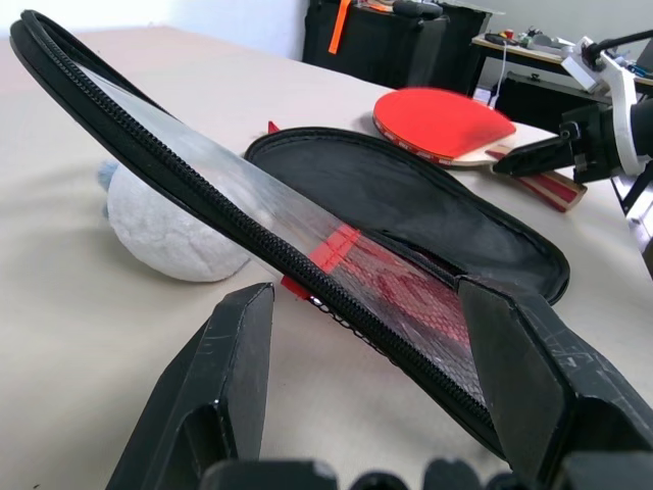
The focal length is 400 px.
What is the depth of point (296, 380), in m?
0.16
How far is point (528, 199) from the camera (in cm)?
36.1
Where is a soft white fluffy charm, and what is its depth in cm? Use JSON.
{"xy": [164, 237], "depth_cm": 16.3}
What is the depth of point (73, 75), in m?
0.09
